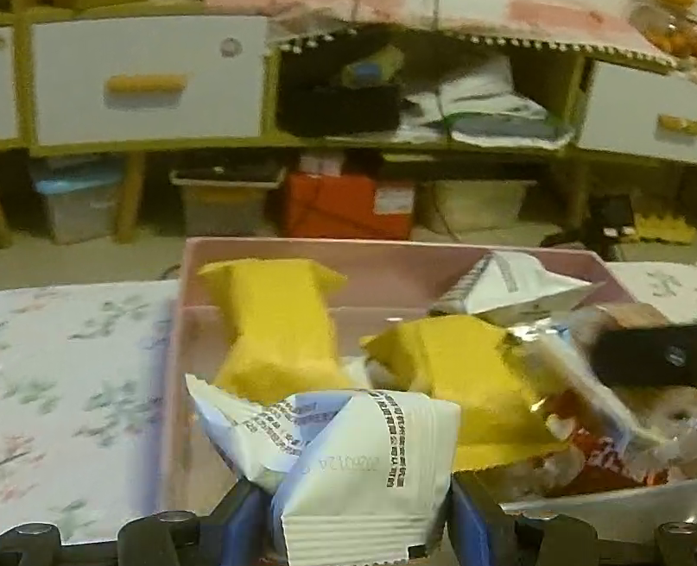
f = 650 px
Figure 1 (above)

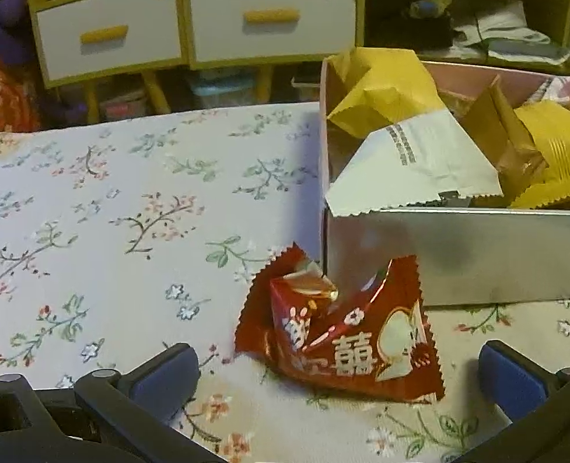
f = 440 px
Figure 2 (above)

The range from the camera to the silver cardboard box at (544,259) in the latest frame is 142 millimetres.
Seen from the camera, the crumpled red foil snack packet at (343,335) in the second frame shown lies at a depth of 122 millimetres.
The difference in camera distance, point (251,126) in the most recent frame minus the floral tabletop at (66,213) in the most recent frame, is 73 millimetres.
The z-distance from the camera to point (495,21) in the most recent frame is 873 millimetres.
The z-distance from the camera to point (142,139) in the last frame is 311 millimetres.
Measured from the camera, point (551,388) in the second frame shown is 83 millimetres away.
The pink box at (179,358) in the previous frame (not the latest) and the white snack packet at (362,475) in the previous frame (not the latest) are 157 millimetres apart.
